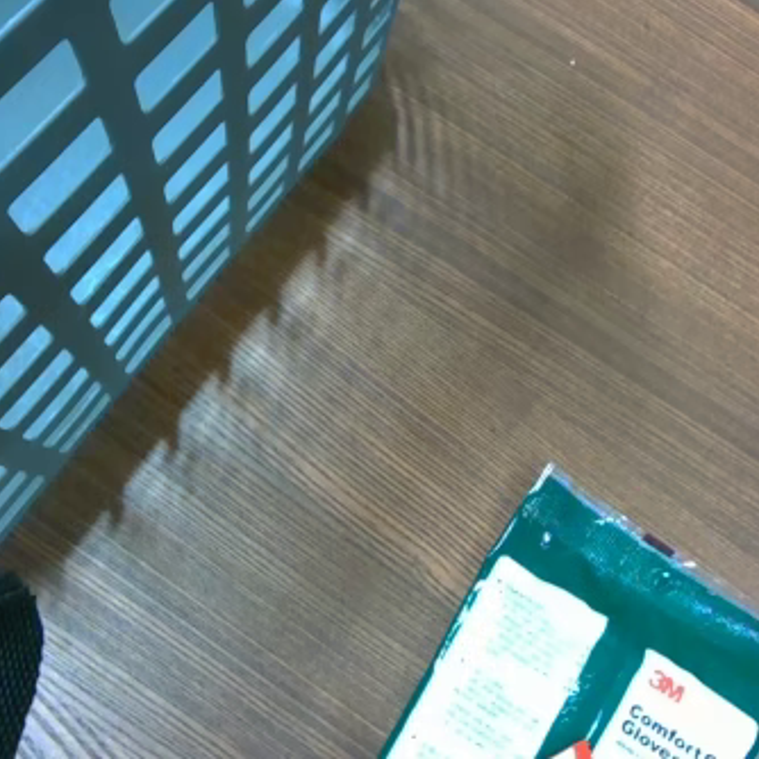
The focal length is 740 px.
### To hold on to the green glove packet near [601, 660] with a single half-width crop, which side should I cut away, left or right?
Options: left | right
left

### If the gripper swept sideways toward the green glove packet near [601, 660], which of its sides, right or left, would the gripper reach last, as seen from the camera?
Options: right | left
right

